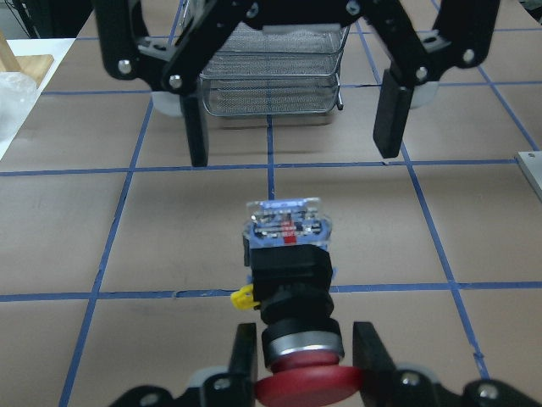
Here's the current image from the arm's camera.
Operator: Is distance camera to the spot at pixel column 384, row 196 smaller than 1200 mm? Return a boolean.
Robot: true
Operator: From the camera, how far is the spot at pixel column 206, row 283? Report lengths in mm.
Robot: 529
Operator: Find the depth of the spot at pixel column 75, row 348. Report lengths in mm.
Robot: 473
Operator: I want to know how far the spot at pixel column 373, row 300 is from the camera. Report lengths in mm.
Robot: 512
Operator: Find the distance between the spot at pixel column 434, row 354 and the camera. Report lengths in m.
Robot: 0.467
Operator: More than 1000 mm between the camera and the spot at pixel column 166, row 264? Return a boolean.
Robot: false
